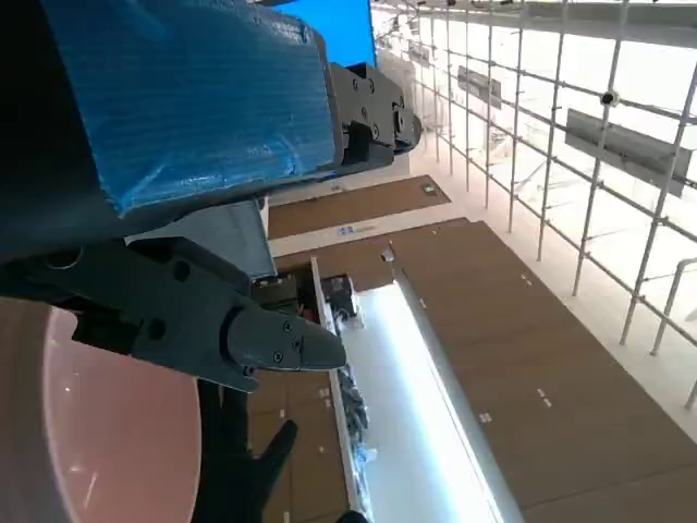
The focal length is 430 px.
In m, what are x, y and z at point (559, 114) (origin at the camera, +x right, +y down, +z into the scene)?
(1.701, -1.197, 3.399)

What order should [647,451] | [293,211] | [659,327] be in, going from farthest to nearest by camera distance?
[293,211], [659,327], [647,451]

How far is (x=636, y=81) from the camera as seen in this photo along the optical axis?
104.98 inches

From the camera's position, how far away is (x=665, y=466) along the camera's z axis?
2.022m

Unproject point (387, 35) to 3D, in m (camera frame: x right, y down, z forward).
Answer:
(0.500, -2.857, 5.299)

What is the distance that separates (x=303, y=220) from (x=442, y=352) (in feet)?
7.411

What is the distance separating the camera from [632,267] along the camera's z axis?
2978 mm

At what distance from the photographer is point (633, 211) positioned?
2909 millimetres

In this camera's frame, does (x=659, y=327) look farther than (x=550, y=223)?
No

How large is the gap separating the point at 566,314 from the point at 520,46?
222.5cm

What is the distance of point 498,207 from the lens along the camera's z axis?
4340mm

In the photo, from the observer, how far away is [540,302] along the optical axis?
3.023m

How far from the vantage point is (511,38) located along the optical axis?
12.225 ft

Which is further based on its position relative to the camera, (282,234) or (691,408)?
(282,234)

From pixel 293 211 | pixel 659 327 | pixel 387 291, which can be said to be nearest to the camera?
pixel 659 327

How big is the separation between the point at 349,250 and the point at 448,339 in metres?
1.468

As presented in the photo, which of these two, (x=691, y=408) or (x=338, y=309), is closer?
(x=691, y=408)

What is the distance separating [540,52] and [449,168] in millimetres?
1827

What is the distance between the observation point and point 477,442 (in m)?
2.297

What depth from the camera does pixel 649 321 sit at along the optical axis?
2860 millimetres

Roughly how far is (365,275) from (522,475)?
198.6 cm

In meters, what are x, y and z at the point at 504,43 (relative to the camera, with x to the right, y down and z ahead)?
(1.420, -1.993, 3.814)

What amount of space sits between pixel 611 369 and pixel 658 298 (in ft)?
2.420
